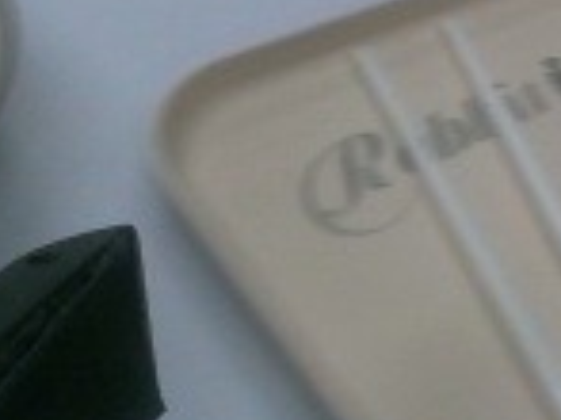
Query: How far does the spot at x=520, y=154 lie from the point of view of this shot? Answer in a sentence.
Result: In this image, the depth of the spot at x=520, y=154 is roughly 0.227 meters.
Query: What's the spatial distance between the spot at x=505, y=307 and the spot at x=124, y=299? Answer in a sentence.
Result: distance from the spot at x=505, y=307 to the spot at x=124, y=299 is roughly 0.128 meters
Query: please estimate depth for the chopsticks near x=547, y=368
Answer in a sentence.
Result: Relative to the camera, the chopsticks near x=547, y=368 sit at a depth of 0.184 meters.
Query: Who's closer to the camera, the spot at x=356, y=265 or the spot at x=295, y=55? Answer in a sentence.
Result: Comparing the spot at x=356, y=265 with the spot at x=295, y=55, the nearer to the camera is the spot at x=356, y=265.
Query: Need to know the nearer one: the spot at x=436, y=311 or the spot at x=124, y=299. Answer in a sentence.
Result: In this photo, of the spot at x=436, y=311 and the spot at x=124, y=299, the one closer to the camera is the spot at x=124, y=299.
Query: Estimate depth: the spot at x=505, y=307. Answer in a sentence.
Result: As far as I can tell, the spot at x=505, y=307 is 0.195 meters from the camera.
